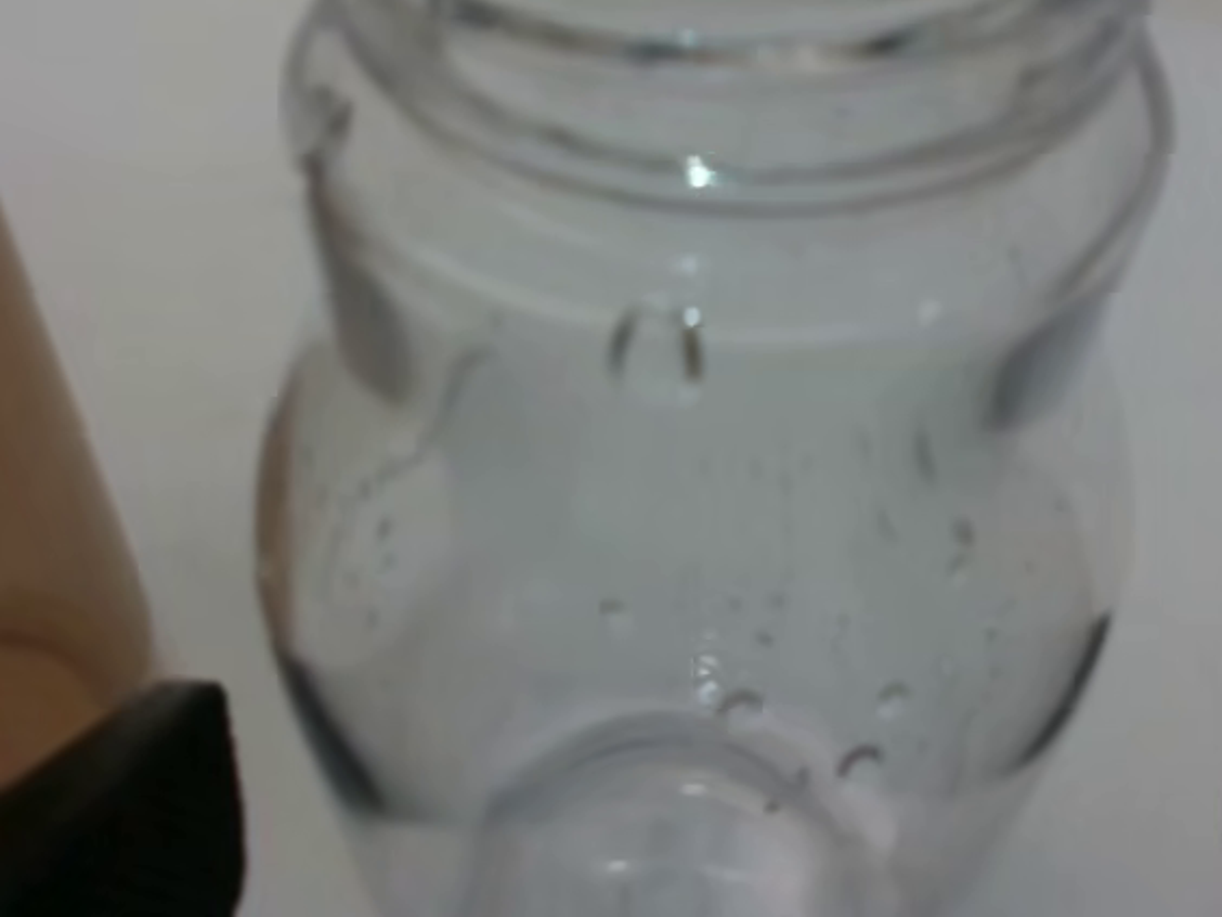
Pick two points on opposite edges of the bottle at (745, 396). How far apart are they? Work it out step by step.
Actual size ≈ 15.7 cm
Edges: (280, 396), (1114, 396)
Apparent size = 1114 - 280 = 834 px
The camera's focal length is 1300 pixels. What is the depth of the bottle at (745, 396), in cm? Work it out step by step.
Distance from the camera = focal length × actual size / apparent size = 1300 × 15.7 / 834 = 24.5 cm
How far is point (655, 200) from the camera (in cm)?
28.5
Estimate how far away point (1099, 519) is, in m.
0.230
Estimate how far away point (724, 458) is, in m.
0.235
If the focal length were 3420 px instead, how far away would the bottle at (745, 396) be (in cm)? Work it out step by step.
Distance from the camera = focal length × actual size / apparent size = 3420 × 15.7 / 834 = 64.4 cm
